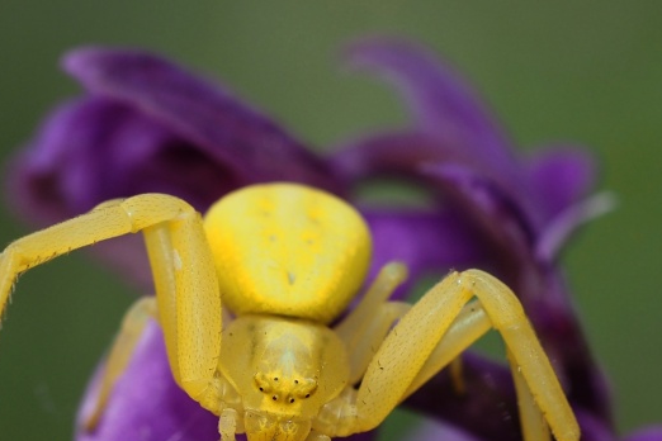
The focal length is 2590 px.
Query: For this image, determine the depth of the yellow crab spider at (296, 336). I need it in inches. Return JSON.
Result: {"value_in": 3.0}
